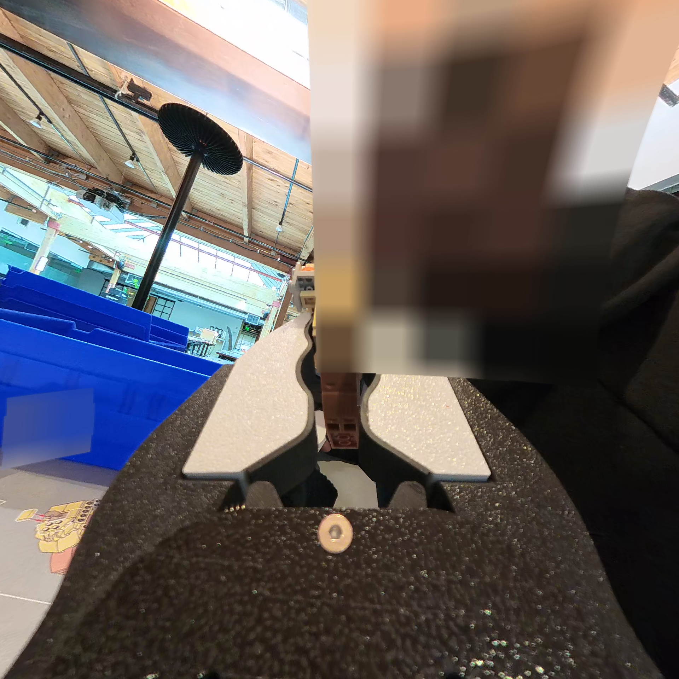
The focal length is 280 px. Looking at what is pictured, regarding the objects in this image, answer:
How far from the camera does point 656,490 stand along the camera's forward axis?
0.656ft

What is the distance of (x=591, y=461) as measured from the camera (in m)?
0.233

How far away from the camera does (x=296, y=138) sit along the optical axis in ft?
6.891

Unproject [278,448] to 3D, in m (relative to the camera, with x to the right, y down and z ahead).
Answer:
(-0.014, 0.026, 0.067)

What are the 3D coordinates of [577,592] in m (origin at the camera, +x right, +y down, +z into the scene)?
(0.038, 0.041, 0.046)

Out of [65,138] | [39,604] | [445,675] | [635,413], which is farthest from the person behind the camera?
[65,138]

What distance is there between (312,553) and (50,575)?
18.7 cm

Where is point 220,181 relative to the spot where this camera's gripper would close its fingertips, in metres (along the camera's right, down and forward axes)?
(-1.877, -2.493, 4.364)

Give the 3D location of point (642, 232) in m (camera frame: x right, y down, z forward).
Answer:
(0.270, -0.095, 0.253)

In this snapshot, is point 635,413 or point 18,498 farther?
point 635,413

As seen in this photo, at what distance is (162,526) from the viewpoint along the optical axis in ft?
0.175

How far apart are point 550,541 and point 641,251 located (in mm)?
322

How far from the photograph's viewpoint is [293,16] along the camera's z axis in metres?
1.464

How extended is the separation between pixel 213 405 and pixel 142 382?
8.92 inches

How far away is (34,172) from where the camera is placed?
474.8 centimetres

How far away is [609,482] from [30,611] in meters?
0.357

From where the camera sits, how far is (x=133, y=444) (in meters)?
0.256

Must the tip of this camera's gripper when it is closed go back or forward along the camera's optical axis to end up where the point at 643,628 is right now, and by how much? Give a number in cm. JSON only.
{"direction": "forward", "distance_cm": 4.0}

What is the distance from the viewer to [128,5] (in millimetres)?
1781

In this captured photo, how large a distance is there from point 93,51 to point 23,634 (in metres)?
2.942

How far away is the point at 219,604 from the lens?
0.041 metres

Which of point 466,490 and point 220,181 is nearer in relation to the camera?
point 466,490

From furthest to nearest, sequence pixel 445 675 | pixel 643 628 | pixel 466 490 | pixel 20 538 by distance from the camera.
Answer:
pixel 643 628 > pixel 20 538 > pixel 466 490 > pixel 445 675

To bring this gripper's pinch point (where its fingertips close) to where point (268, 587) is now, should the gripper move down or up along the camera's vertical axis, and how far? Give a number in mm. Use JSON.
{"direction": "down", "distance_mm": 48}

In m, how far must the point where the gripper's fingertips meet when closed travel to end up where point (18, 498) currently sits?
0.240

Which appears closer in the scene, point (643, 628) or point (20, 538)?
point (20, 538)

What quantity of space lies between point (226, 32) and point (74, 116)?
3.850 meters
